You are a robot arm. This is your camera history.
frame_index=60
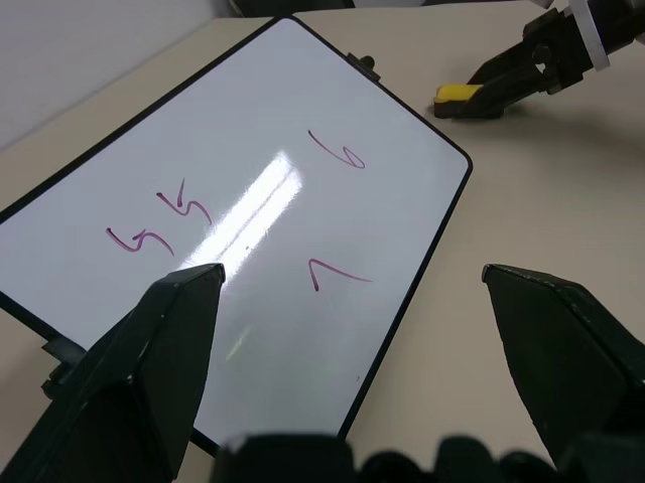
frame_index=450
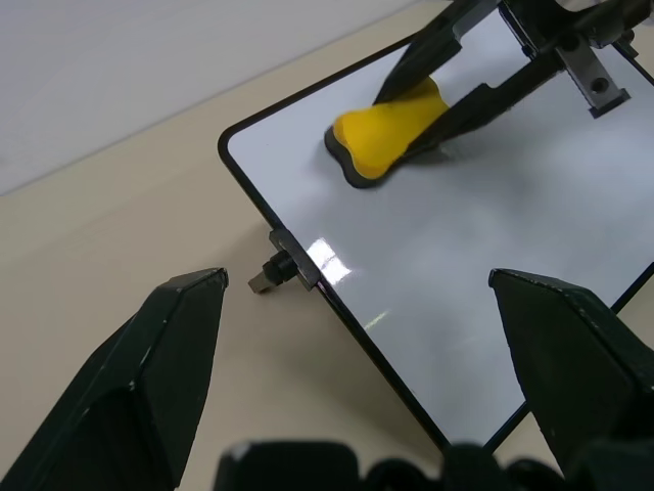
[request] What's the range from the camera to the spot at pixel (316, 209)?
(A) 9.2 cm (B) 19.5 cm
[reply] B
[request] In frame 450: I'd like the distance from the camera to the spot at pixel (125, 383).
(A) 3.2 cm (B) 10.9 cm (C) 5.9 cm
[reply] C
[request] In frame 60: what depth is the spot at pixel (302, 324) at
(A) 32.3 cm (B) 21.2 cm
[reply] B
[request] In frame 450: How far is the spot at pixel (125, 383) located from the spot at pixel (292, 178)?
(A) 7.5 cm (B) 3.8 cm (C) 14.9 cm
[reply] C
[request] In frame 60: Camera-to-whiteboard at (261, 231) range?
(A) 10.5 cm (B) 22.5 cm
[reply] B
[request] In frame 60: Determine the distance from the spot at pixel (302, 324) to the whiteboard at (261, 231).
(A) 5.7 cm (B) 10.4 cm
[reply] A
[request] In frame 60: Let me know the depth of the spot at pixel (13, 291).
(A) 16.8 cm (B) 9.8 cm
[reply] A
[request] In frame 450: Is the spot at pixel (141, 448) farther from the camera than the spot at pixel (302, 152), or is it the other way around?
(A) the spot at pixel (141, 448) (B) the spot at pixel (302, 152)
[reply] B
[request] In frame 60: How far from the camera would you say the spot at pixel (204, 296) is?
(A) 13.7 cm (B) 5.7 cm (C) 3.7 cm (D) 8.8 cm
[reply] D
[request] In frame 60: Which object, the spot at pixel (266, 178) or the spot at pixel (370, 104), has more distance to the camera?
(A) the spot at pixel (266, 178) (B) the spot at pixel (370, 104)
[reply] B
